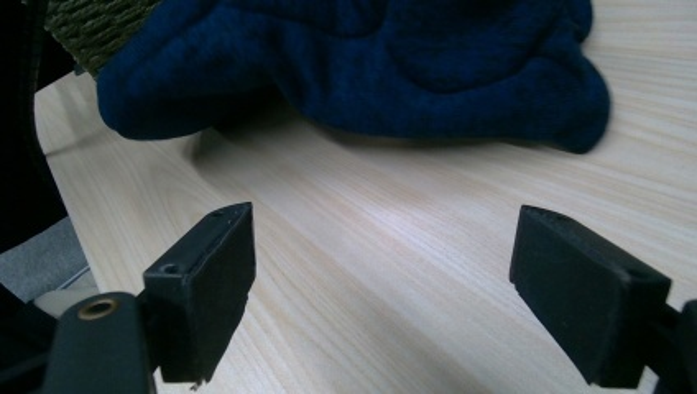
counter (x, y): <395, 247>
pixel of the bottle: Not in view.
